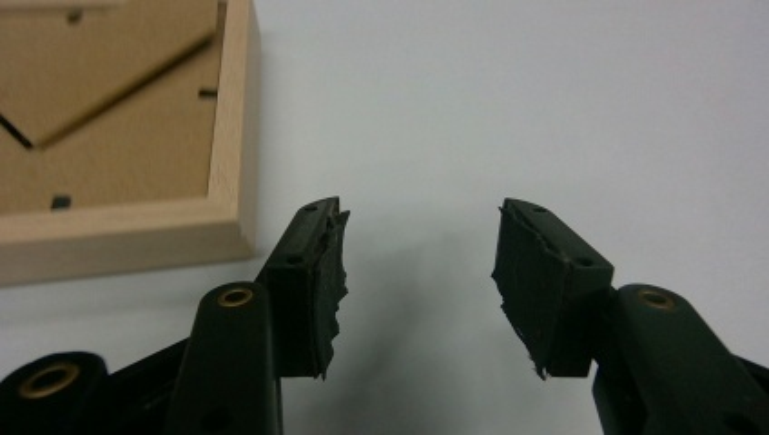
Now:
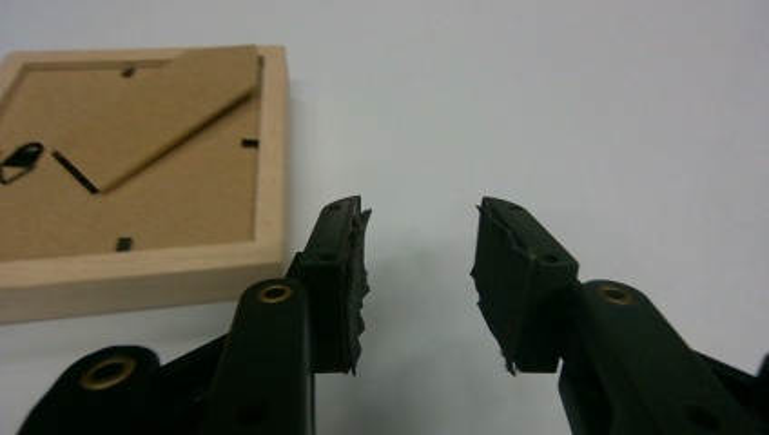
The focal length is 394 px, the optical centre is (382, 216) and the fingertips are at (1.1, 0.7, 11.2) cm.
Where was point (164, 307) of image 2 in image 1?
[112, 274]
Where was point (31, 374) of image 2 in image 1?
out of view
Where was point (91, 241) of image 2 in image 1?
[23, 201]
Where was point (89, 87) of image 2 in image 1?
[28, 33]
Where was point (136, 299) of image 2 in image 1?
[79, 265]
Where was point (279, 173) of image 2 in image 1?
[238, 125]
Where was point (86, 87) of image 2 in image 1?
[25, 34]
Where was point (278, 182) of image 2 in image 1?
[237, 134]
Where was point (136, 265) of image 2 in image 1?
[73, 225]
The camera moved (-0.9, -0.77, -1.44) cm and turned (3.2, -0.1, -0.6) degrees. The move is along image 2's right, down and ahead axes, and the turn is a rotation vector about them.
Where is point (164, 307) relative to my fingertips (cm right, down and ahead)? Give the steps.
In image 1: (112, 274)
Lens distortion: small
Without the rotation = (112, 274) rotated by (-3.2, 0.1, 0.6) degrees = (110, 294)
Shift in x = 110 - 164 = -54 px
Pixels from centre = 110 - 382 = -272 px
Depth = (focal length * move right - pixels from centre * move ahead) / shift = (394 * (-0.9) - (-272) * (-1.44)) / (-54) = (-354.6 - 391.68) / (-54) = -746.28 / (-54) = 13.8 cm
Right of the camera = (x - centre x) * depth / focal length = (164 - 382) * 13.8 / 394 = -7.6 cm
Down from the camera = (y - centre y) * depth / focal length = (307 - 216) * 13.8 / 394 = 3.2 cm
From the fingertips = (right, down, depth) - fingertips = (-7.6, 3.2, 13.8) - (1.1, 0.7, 11.2) = (-8.7, 2.5, 2.6) cm
Would closing now pinch that exact spot? no
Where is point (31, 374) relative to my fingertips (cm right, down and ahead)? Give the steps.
In image 1: out of view, so can't triangulate
Depth by eye ~ 12.6 cm
Right of the camera = (x - centre x) * depth / focal length = (31 - 382) * 12.6 / 394 = -11.2 cm
Down from the camera = (y - centre y) * depth / focal length = (374 - 216) * 12.6 / 394 = 5.1 cm
From the fingertips = (right, down, depth) - fingertips = (-11.2, 5.1, 12.6) - (1.1, 0.7, 11.2) = (-12.3, 4.4, 1.4) cm
Would closing now pinch that exact spot? no
